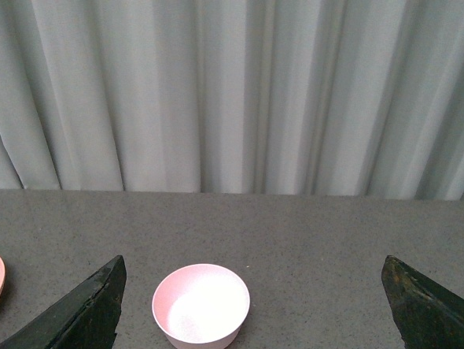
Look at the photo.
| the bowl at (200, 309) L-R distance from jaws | left by 3.8cm |
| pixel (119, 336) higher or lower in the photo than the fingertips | lower |
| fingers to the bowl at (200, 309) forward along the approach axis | 21.6cm |
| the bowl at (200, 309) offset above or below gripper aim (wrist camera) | down by 28.4cm |
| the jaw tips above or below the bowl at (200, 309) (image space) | above |
